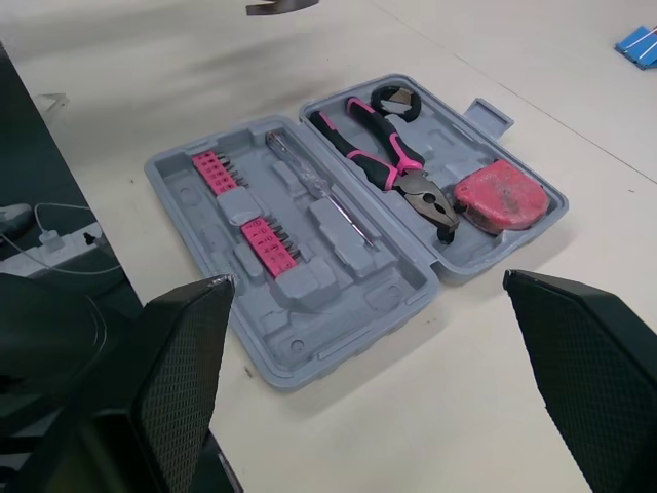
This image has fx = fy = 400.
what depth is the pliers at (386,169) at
30.4cm.

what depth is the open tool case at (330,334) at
23.7cm.

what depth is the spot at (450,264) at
25.9cm.

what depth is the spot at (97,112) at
35.9cm.

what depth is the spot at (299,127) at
33.1cm.

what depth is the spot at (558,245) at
29.8cm.

